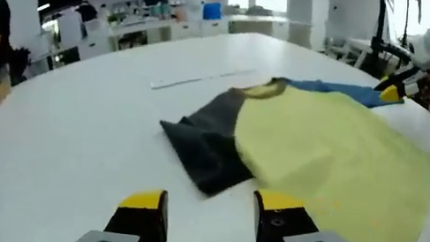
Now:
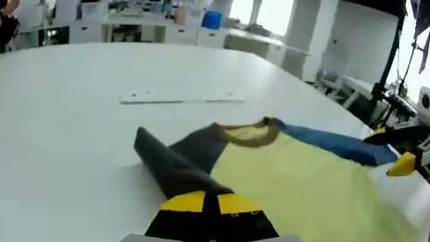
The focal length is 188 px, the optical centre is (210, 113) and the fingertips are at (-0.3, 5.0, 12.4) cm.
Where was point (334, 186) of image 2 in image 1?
[338, 118]
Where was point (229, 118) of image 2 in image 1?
[243, 83]
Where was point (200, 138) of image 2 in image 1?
[222, 99]
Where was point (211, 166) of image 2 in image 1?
[235, 115]
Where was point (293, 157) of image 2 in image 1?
[301, 101]
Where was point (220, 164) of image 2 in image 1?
[242, 114]
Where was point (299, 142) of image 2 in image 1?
[305, 91]
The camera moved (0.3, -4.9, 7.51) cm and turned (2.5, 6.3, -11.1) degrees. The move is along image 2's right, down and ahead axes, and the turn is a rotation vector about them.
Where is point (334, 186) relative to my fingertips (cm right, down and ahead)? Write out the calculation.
Match in image 1: (338, 118)
Lens distortion: too large to triangulate
Depth by eye ≈ 23.5 cm
Right of the camera ≈ 19.9 cm
Down from the camera ≈ 11.8 cm
Offset = (right, down, depth) − fingertips = (19.9, 11.8, 23.5) − (-0.3, 5.0, 12.4) = (20.2, 6.8, 11.1) cm
Between the fingers? no
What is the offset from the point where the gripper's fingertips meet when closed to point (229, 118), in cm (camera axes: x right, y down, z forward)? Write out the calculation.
Match in image 1: (243, 83)
Lens distortion: small
Without the rotation = (243, 83) rotated by (-2.5, -6.3, 11.1) degrees = (226, 96)
Shift in y = 96 − 118 = -22 px
Pixels from centre = 96 − 113 = -17 px
Depth = (focal length × move down − pixels from centre × move ahead) / shift = (188 × (-4.9) − (-17) × 7.51) / (-22) = (-921.2 − (-127.67)) / (-22) = -793.53 / (-22) = 36.1 cm
Right of the camera ≈ 3.7 cm
Down from the camera ≈ 1.1 cm
Offset = (right, down, depth) − fingertips = (3.7, 1.1, 36.1) − (-0.3, 5.0, 12.4) = (4.0, -3.9, 23.7) cm
Between the fingers? no
